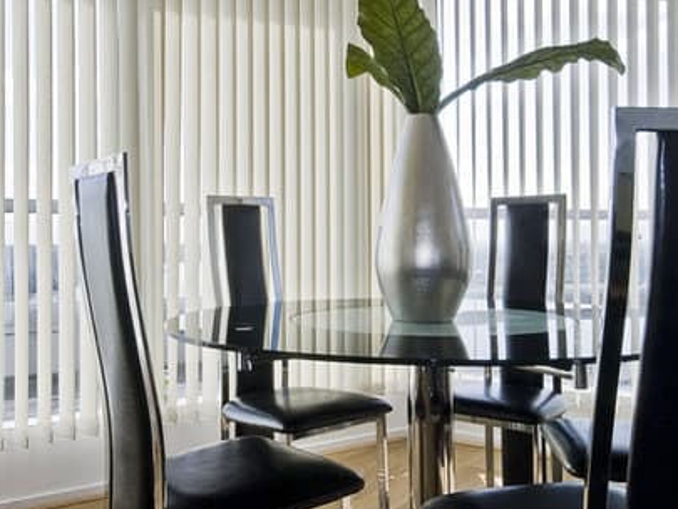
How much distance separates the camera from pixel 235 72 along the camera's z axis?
11.1 ft

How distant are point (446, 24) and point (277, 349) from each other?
2.97 m

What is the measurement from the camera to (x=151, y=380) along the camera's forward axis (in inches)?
54.4

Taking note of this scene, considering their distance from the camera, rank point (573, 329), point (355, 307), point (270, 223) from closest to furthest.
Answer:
point (573, 329) → point (355, 307) → point (270, 223)

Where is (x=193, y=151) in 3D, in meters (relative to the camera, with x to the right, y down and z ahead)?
(-0.60, -0.42, 3.24)

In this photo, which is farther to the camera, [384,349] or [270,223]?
[270,223]

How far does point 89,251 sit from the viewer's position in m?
1.49

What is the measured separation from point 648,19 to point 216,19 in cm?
180

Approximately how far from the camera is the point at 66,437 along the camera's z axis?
283cm

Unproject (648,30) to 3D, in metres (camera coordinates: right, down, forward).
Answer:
(1.28, -0.93, 3.42)

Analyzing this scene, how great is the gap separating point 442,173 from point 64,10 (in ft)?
5.60

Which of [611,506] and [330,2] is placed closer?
[611,506]

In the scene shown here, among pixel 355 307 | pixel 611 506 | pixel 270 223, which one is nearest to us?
pixel 611 506

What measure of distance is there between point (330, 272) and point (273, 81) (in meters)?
0.91

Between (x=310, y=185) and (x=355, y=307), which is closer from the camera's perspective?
(x=355, y=307)

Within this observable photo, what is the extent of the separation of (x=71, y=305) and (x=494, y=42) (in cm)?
233

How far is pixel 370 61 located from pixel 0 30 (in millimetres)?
1453

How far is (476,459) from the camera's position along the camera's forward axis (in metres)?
3.54

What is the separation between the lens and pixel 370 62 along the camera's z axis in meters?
2.00

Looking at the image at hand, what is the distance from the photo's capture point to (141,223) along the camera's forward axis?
3.09 meters

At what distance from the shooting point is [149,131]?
10.2 feet

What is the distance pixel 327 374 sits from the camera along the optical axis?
366 centimetres

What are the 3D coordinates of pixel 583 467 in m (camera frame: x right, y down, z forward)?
(0.54, 0.47, 1.79)
